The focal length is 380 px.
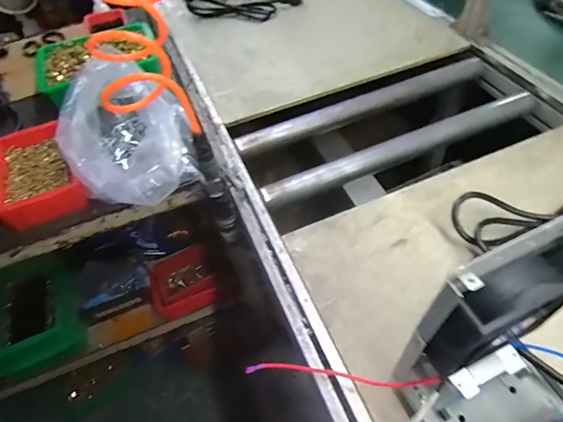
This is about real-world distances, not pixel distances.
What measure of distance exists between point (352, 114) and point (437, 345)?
23.98 inches

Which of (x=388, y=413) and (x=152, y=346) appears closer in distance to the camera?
(x=388, y=413)

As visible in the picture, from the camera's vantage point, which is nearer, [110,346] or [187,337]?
[110,346]

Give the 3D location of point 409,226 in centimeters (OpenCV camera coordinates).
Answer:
(19.5, 2.3, 59.0)

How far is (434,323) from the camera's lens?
0.311 metres

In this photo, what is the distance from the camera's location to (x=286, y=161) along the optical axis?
86.4cm

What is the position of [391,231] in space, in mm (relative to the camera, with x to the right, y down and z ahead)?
(166, 31, 585)

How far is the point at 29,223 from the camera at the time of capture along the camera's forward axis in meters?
0.626

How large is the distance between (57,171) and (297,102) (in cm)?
48.4

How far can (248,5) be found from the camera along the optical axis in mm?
1082

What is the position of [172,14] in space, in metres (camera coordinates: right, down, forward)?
(-0.305, -0.553, 1.079)

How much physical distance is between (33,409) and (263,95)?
3.718 ft

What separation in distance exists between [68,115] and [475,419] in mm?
707

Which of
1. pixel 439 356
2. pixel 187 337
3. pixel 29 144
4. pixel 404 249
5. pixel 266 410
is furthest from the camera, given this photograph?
pixel 266 410

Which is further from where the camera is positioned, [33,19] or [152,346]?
[33,19]

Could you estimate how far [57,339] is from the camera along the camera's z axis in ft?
2.735

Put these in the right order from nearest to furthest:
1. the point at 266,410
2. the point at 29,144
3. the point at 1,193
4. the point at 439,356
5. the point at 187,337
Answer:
the point at 439,356
the point at 1,193
the point at 29,144
the point at 187,337
the point at 266,410

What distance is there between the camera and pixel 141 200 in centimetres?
63.6

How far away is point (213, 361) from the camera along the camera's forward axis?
47.31 inches

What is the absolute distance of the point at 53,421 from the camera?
113.3cm

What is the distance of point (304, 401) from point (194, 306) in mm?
504

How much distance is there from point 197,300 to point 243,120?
43.6cm

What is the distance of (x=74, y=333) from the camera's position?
0.852 metres
